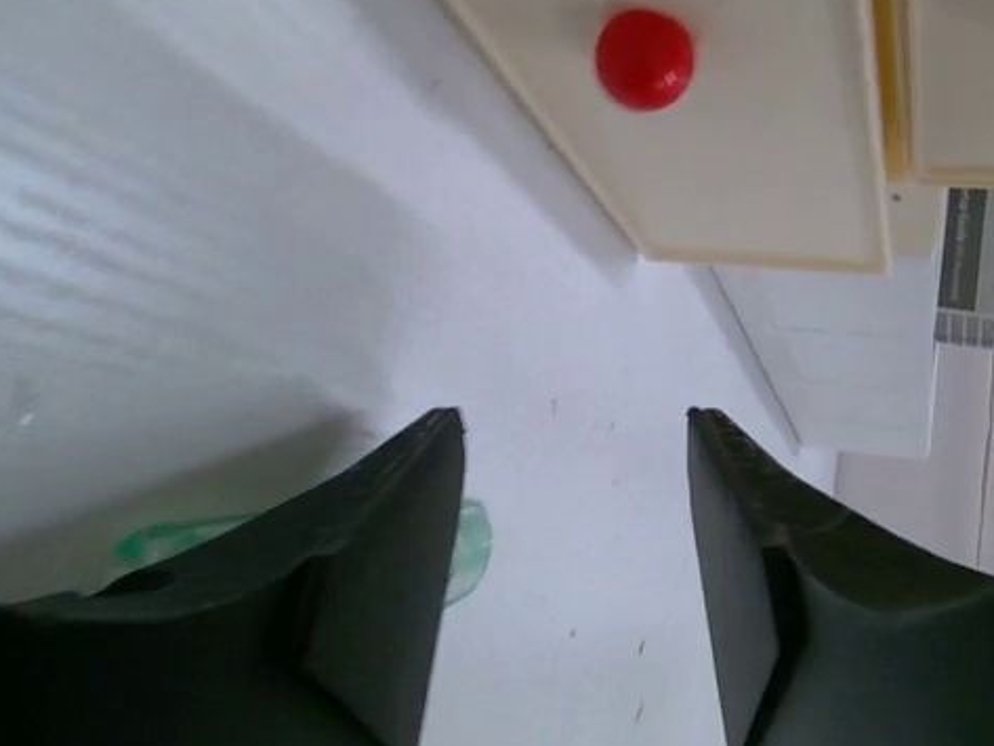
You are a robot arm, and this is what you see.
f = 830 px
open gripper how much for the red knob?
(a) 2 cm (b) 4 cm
(a) 2 cm
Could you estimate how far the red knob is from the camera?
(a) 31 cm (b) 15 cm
(b) 15 cm
